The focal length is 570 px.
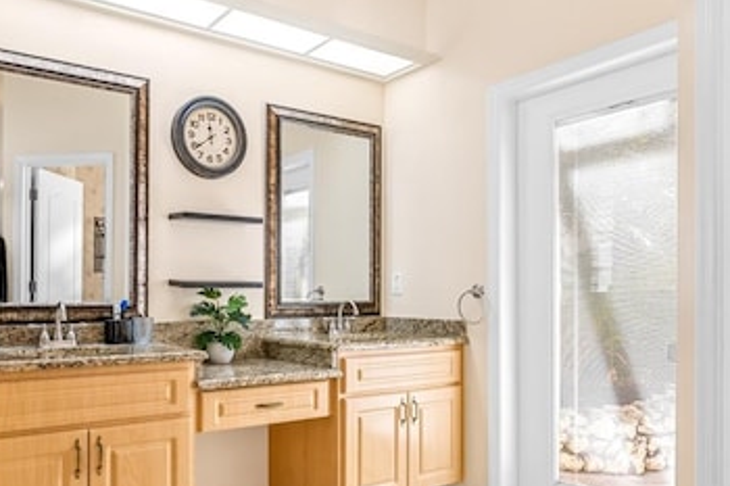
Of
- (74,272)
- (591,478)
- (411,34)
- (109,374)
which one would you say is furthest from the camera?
(411,34)

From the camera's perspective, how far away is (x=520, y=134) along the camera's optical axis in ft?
9.90

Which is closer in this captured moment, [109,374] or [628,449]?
[109,374]

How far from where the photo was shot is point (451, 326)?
10.0 ft

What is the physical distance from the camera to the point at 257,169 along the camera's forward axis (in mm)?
2913

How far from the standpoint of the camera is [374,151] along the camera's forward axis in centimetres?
343

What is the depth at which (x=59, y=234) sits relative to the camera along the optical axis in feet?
7.22

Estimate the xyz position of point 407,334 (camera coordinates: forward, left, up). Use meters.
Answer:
(3.24, -0.21, -0.52)

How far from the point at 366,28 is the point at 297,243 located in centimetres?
113

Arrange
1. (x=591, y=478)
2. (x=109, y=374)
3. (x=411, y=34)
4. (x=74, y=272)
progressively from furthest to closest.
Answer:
(x=411, y=34), (x=591, y=478), (x=74, y=272), (x=109, y=374)

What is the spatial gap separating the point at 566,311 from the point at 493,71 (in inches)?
46.7

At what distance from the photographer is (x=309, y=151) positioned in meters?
3.11

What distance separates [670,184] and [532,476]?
1.40 meters

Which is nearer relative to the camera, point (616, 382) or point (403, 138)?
point (616, 382)

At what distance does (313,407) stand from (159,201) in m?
1.16

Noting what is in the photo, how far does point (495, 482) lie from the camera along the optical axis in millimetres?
2811

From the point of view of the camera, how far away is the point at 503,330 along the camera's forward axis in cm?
290

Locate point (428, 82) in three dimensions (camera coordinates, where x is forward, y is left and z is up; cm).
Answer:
(332, -30, 85)

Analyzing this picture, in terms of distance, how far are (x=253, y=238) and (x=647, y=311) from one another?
171 cm

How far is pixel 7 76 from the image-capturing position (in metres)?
2.11

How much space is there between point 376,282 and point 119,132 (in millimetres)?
1631

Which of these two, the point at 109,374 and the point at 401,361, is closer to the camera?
the point at 109,374

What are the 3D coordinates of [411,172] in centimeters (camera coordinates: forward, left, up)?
(335, -22, 38)
